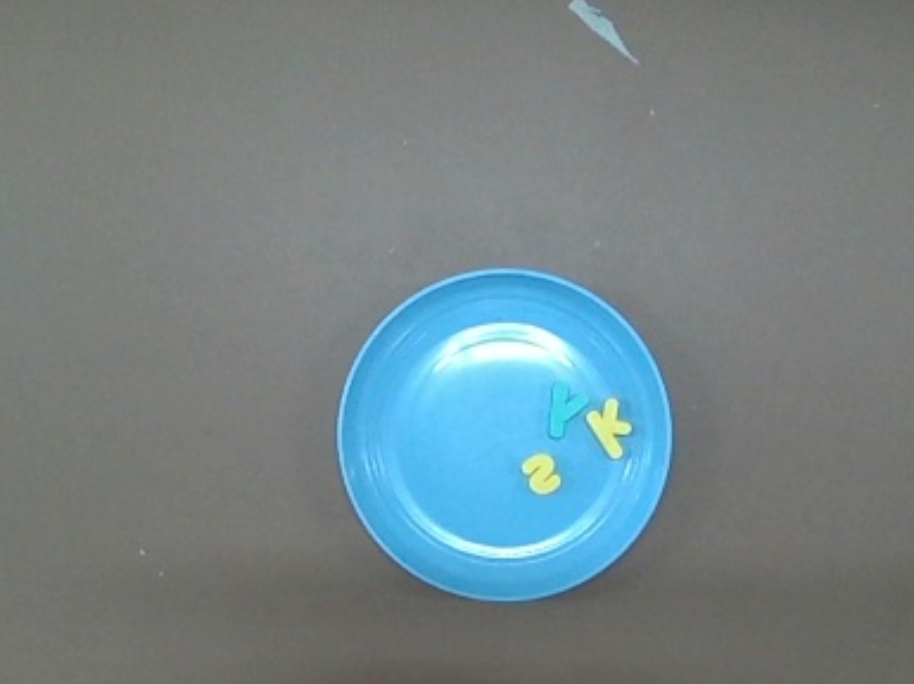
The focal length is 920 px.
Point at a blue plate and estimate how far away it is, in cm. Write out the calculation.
Position in the image: (423, 378)
Opposite edges: (338, 435), (673, 435)
Apparent size = 673 - 338 = 335 px
True size ~ 19.8 cm
Distance = focal length * true size / apparent size = 920 * 19.8 / 335 = 54.4 cm
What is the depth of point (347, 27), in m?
0.556
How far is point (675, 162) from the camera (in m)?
0.557
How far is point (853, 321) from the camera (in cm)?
56.2
